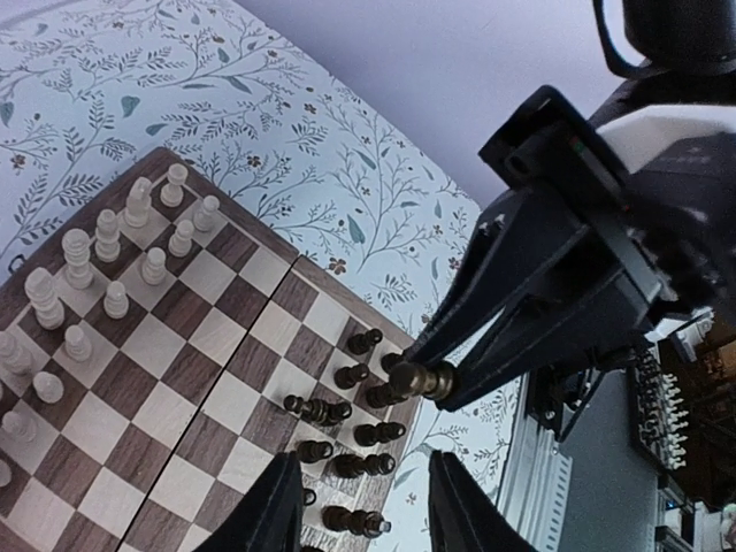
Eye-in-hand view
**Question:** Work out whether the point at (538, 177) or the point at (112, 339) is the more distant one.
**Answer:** point at (112, 339)

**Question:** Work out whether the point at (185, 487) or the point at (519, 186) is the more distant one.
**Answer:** point at (185, 487)

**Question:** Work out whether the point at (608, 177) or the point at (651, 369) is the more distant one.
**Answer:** point at (651, 369)

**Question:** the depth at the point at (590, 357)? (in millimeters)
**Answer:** 415

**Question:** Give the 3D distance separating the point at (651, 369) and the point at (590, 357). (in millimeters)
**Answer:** 425

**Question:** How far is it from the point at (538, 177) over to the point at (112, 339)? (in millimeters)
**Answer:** 228

